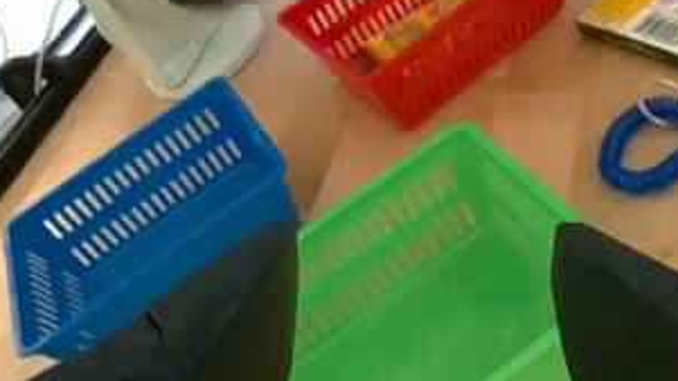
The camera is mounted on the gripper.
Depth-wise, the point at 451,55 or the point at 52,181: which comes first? point at 451,55
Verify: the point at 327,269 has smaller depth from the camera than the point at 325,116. yes
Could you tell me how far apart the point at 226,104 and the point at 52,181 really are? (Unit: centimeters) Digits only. 19
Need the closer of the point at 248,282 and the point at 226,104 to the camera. point at 248,282
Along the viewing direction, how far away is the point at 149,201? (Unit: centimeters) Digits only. 45
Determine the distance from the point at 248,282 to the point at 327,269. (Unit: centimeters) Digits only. 24
